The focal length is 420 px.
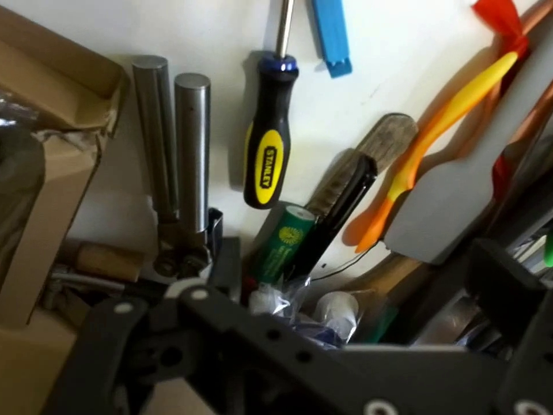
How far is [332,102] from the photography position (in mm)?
255

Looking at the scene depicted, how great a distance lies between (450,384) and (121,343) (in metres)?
0.07

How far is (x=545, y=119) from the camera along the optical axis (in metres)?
0.25

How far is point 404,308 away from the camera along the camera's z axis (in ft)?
1.11

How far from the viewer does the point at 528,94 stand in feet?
0.78

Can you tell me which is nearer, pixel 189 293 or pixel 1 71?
pixel 189 293

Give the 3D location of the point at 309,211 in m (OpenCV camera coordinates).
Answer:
(0.023, 0.003, 0.299)

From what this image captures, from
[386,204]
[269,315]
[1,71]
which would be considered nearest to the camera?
[269,315]

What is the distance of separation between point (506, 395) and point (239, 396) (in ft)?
0.18

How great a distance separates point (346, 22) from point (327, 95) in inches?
1.63

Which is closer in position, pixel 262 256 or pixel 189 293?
pixel 189 293

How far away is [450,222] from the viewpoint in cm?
29.1

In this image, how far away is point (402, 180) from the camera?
0.28m

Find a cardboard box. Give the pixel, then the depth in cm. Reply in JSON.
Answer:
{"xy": [68, 86], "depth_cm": 22.5}

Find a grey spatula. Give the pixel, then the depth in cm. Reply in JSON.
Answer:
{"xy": [436, 214], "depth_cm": 28.8}

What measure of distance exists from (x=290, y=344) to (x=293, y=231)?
0.20m

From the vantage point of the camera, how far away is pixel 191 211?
0.851ft

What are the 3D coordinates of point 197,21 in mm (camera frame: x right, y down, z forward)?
(-41, -97, 222)

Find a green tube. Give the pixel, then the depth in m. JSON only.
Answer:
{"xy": [284, 242], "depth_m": 0.296}

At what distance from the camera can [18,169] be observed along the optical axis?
229mm
